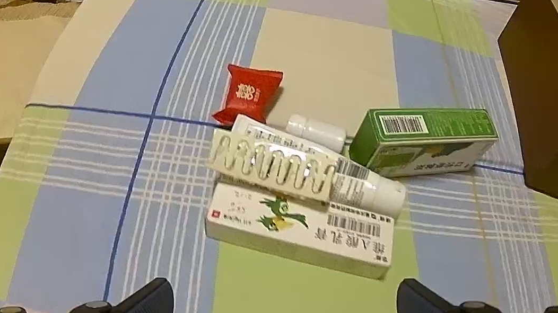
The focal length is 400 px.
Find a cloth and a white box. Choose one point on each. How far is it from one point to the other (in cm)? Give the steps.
Cloth: at (96, 206), depth ≈ 27.0 cm
White box: at (338, 237), depth ≈ 26.1 cm
Difference across the image ≈ 17.6 cm
Depth difference = 27.0 - 26.1 = 0.9 cm
Straight-line distance = √(difference across the image² + depth difference²) = √(17.6² + 0.9²) = 17.6 cm
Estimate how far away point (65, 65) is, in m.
0.329
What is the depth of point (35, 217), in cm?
25.5
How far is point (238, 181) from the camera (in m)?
0.269
